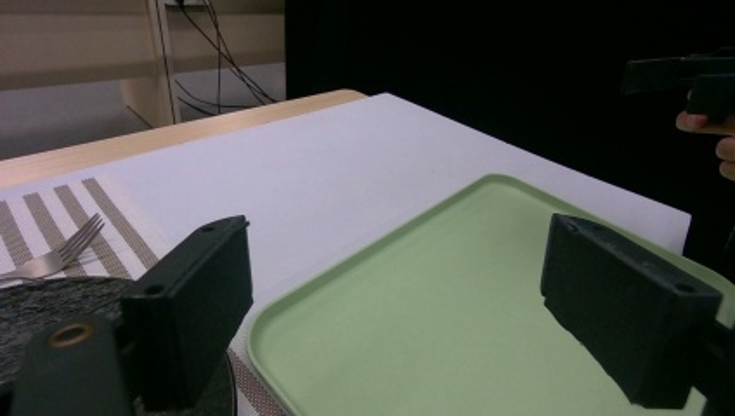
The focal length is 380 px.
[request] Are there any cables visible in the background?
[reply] Yes, black ones.
[request] Which is the more faraway one, the point at <243, 181> or the point at <271, 130>?
[reply] The farther one is the point at <271, 130>.
[request] What's the depth of the green tray at <415, 321> in this frame? A rough figure will do.
[reply] It's 288 millimeters away.
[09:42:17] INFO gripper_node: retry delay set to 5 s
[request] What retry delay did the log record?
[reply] 5 s
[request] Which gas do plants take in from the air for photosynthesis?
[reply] Carbon dioxide
[request] What's the distance between the point at <331, 71> and the green tray at <415, 321>? A rough figure will do.
[reply] My estimate is 1208 millimeters.
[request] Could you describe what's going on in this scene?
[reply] A gripper with two dark jaws is held above a table with a white covering, where a pale green tray sits. To the left there is a fork on a striped placemat beside a dark, speckled round item. Some black cables hang in the background, and part of a hand shows at the right edge.
[request] I need to know if the point at <23, 148> is closer than 670 millimeters to the camera. Yes or no?
[reply] no
